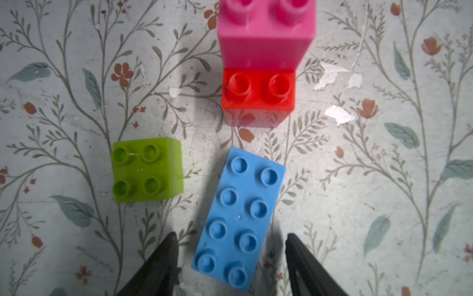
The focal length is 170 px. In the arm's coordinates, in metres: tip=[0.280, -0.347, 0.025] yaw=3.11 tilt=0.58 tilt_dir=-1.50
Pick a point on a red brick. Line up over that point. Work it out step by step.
Red brick: at (258, 90)
Spot straight below the gripper: (236, 241)
Gap right in the picture ≈ 0.011 m
Gap up in the picture ≈ 0.070 m
Picture right, in the arm's axes = (cos(yaw), sin(yaw)) = (cos(3.11), sin(3.11)) = (-1.000, 0.032)
Picture up, in the arm's axes = (-sin(yaw), cos(yaw)) = (-0.032, -1.000)
Move = gap right * picture right + gap up * picture up = 0.011 * (-1.000, 0.032) + 0.070 * (-0.032, -1.000) = (-0.013, -0.070) m
New position = tip + move = (0.280, -0.347) + (-0.013, -0.070) = (0.267, -0.417) m
Length of the move = sqrt((-0.013)^2 + (-0.070)^2) = 0.071 m
Lined up before the move (within 0.02 m)? 0.071 >= 0.02, so no
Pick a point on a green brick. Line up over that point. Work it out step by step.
Green brick: at (146, 171)
Spot straight below the gripper: (236, 241)
Gap right in the picture ≈ -0.048 m
Gap up in the picture ≈ 0.037 m
Picture right, in the arm's axes = (cos(yaw), sin(yaw)) = (cos(3.11), sin(3.11)) = (-1.000, 0.032)
Picture up, in the arm's axes = (-sin(yaw), cos(yaw)) = (-0.032, -1.000)
Move = gap right * picture right + gap up * picture up = -0.048 * (-1.000, 0.032) + 0.037 * (-0.032, -1.000) = (0.047, -0.039) m
New position = tip + move = (0.280, -0.347) + (0.047, -0.039) = (0.327, -0.386) m
Length of the move = sqrt(0.047^2 + (-0.039)^2) = 0.061 m
Lined up before the move (within 0.02 m)? 0.061 >= 0.02, so no
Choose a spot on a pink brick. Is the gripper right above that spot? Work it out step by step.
Pink brick: at (266, 38)
Spot straight below the gripper: (236, 241)
Gap right in the picture ≈ 0.013 m
Gap up in the picture ≈ 0.078 m
Picture right, in the arm's axes = (cos(yaw), sin(yaw)) = (cos(3.11), sin(3.11)) = (-1.000, 0.032)
Picture up, in the arm's axes = (-sin(yaw), cos(yaw)) = (-0.032, -1.000)
Move = gap right * picture right + gap up * picture up = 0.013 * (-1.000, 0.032) + 0.078 * (-0.032, -1.000) = (-0.015, -0.078) m
New position = tip + move = (0.280, -0.347) + (-0.015, -0.078) = (0.265, -0.425) m
Length of the move = sqrt((-0.015)^2 + (-0.078)^2) = 0.079 m
Lined up (within 0.02 m)? 0.079 >= 0.02, so no
